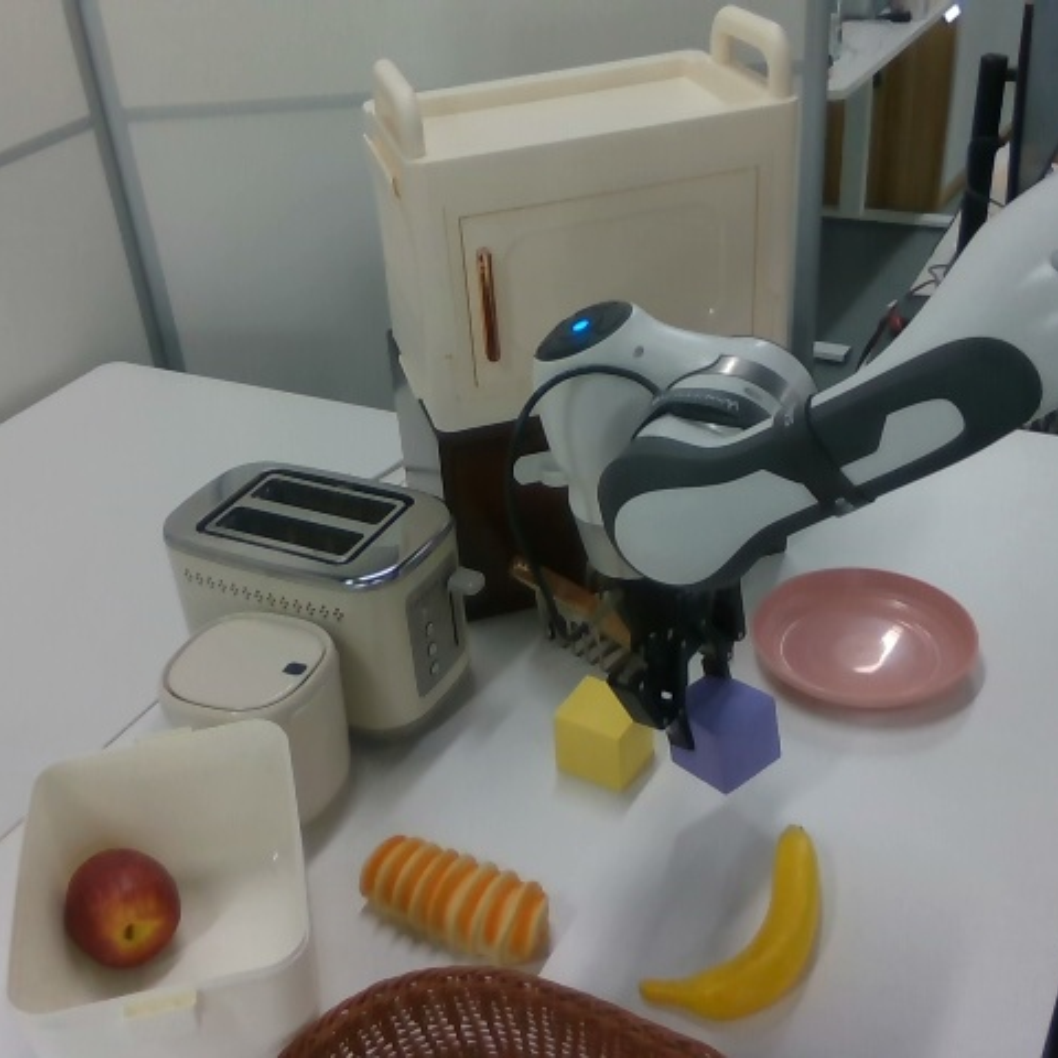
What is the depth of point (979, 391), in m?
0.651
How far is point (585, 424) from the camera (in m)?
0.845
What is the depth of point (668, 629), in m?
0.944
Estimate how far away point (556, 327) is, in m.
0.862
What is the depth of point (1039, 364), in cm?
64.9
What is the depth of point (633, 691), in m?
0.951
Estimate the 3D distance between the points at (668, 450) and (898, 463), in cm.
12.8
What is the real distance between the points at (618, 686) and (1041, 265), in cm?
43.5
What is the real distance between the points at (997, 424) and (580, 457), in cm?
27.8
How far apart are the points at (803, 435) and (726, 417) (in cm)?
8.2
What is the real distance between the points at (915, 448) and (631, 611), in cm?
30.7
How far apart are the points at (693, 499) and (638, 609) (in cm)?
21.5
